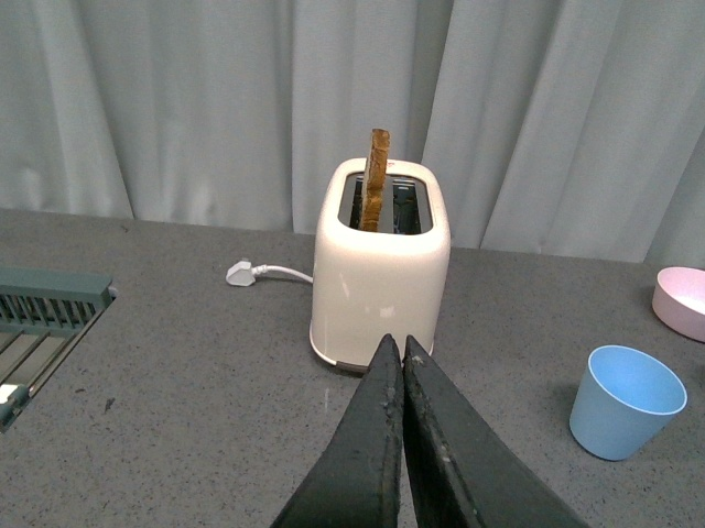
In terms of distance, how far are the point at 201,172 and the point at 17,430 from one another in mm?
423

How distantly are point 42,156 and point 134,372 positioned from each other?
45.4cm

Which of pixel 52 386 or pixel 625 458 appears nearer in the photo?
pixel 625 458

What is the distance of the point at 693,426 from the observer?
1.433ft

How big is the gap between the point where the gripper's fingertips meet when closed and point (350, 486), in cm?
4.5

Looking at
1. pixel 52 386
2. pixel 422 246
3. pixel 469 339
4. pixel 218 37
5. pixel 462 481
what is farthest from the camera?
pixel 218 37

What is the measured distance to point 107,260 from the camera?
2.067 feet

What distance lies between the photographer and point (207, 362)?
18.60 inches

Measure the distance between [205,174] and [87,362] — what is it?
33.7 centimetres

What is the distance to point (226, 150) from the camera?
0.66 metres

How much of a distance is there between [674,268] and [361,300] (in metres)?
0.49

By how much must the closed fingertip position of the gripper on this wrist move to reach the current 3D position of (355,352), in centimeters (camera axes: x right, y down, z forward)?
(-0.7, 6.4, 33.8)

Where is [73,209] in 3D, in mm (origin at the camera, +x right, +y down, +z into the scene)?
(-469, -103, 734)

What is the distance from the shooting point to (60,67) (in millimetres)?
594

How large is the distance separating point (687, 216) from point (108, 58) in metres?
0.88

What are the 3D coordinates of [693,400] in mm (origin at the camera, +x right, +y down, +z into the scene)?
(365, 139, 465)

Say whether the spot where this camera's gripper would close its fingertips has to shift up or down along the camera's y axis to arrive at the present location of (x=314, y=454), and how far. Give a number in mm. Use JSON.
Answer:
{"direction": "down", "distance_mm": 145}

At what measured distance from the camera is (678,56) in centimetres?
53.6

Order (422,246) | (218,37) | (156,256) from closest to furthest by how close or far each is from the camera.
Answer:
1. (422,246)
2. (218,37)
3. (156,256)

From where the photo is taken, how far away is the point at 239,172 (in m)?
0.68

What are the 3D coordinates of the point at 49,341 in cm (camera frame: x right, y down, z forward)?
(-39.0, 9.1, 56.1)

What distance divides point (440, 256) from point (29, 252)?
1.971 feet

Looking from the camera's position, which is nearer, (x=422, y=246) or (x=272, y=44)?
(x=422, y=246)

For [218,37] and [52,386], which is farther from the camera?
[218,37]

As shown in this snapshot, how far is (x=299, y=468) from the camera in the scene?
14.84 inches

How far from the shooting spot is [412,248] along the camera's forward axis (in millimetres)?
384

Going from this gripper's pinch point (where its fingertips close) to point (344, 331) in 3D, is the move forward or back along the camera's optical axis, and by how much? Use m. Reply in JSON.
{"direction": "forward", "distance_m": 0.327}
